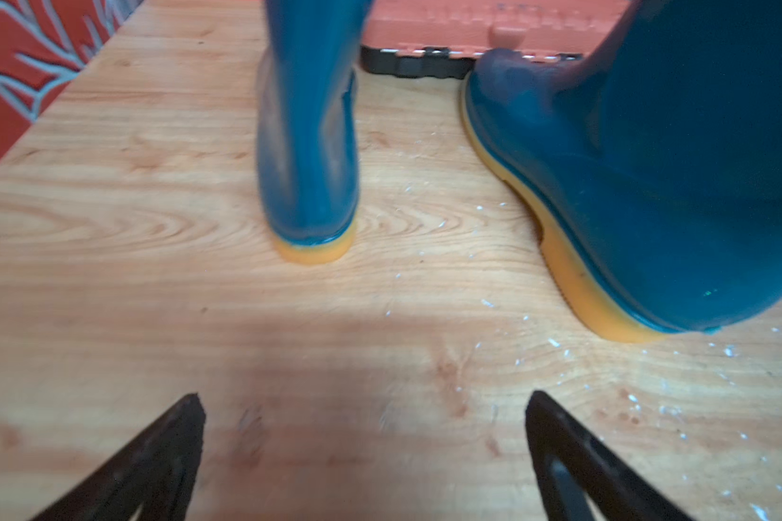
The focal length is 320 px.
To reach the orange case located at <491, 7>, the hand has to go right.
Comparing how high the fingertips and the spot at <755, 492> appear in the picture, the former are higher.
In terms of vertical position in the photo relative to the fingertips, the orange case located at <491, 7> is further up.
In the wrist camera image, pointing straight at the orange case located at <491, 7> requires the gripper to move up.
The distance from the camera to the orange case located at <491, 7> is 28.9cm.
